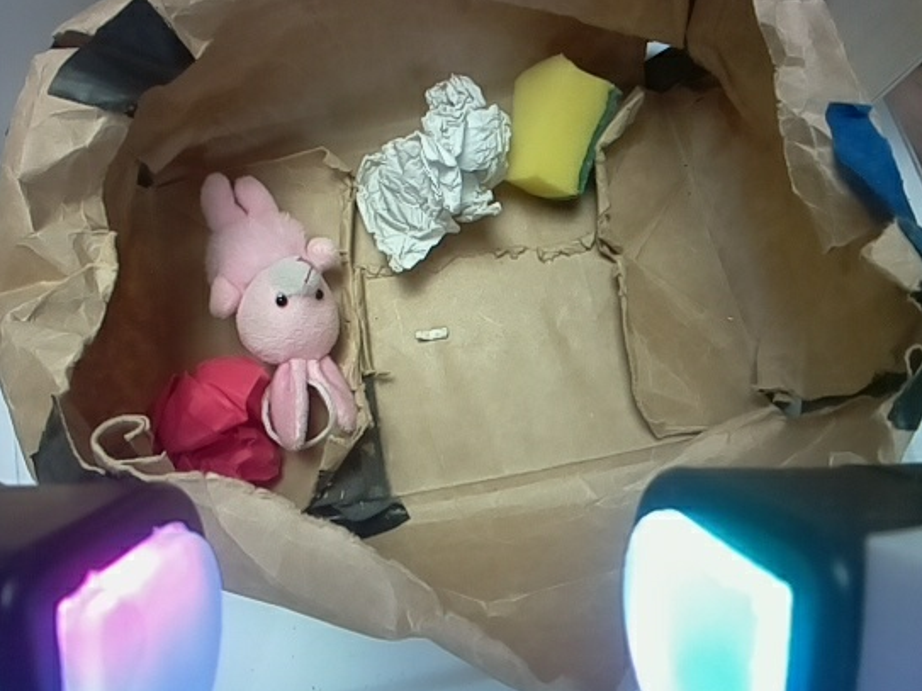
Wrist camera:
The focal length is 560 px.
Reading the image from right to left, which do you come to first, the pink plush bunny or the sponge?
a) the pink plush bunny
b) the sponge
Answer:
b)
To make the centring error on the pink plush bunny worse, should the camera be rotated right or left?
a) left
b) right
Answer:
b)
